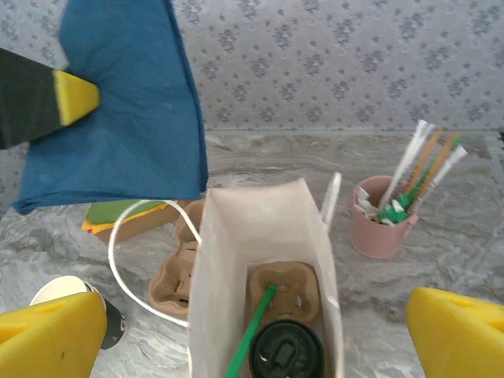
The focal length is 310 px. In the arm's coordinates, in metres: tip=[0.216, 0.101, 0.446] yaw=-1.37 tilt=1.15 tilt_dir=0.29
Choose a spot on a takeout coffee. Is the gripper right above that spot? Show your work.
Takeout coffee: at (285, 354)
Going straight down, the gripper lands: below the image
Error right in the image ≈ -0.022 m
Error up in the image ≈ 0.047 m
Image right, in the arm's axes = (cos(yaw), sin(yaw)) = (cos(-1.37), sin(-1.37)) = (0.199, -0.980)
Image up, in the arm's axes = (-sin(yaw), cos(yaw)) = (0.980, 0.199)
Move = error right × image right + error up × image up = -0.022 × (0.199, -0.980) + 0.047 × (0.980, 0.199) = (0.042, 0.031) m
Target = tip + move = (0.216, 0.101) + (0.042, 0.031) = (0.258, 0.132) m
Distance to move = √(0.042² + 0.031²) = 0.052 m
Lined up (within 0.02 m)? 0.052 ≥ 0.02, so no
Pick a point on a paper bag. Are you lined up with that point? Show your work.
Paper bag: at (260, 220)
Going straight down, the gripper lands: below the image
Error right in the image ≈ -0.037 m
Error up in the image ≈ 0.192 m
Image right, in the arm's axes = (cos(yaw), sin(yaw)) = (cos(-1.37), sin(-1.37)) = (0.199, -0.980)
Image up, in the arm's axes = (-sin(yaw), cos(yaw)) = (0.980, 0.199)
Move = error right × image right + error up × image up = -0.037 × (0.199, -0.980) + 0.192 × (0.980, 0.199) = (0.181, 0.074) m
Target = tip + move = (0.216, 0.101) + (0.181, 0.074) = (0.397, 0.175) m
Distance to move = √(0.181² + 0.074²) = 0.196 m
Lined up (within 0.02 m)? 0.196 ≥ 0.02, so no
